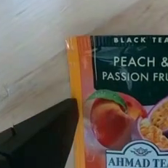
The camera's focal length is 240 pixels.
**Question:** How far away does the ungripped peach sachet @ (142, 112) sit from the point where this was shot?
**Answer:** around 3.9 inches

**Question:** How far do you reckon the point at (7, 78) is from the ungripped peach sachet @ (142, 112)?
**Answer:** around 2.4 inches

**Question:** Report the depth value at the point at (90, 120).
**Answer:** around 4.2 inches

**Question:** What's the depth to the point at (132, 166)?
**Answer:** around 4.2 inches

**Question:** What distance is there between the point at (30, 93) and the point at (132, 166)?
**Answer:** around 2.2 inches

**Question:** please estimate depth for the point at (7, 78)
**Answer:** around 4.4 inches

**Question:** Does the point at (102, 23) lie beyond 2 inches of the camera?
**Answer:** yep

